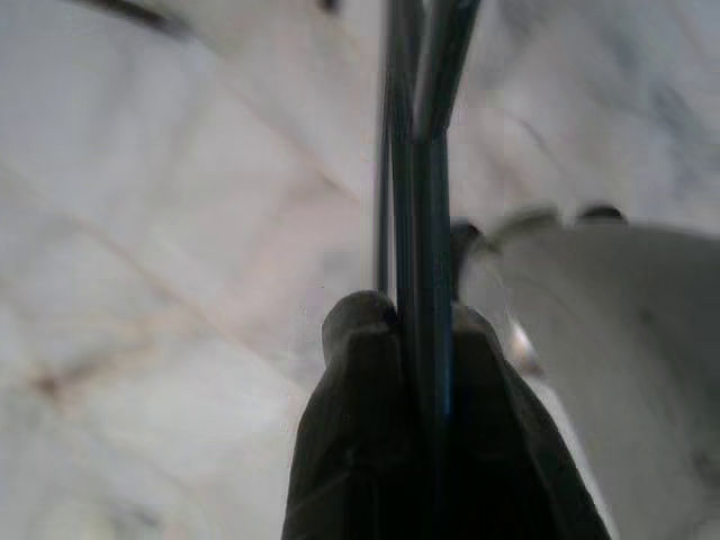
Roughly how much farther back than the point at <240, 86> is the point at <25, 452>? Answer in m. Number only.
0.167
Tell me the distance from the camera to the point at <473, 120>. Answer in m. Number only.
0.597
How distant is the point at <255, 156> from the point at <203, 394>? Answer in m. Number only.
0.348
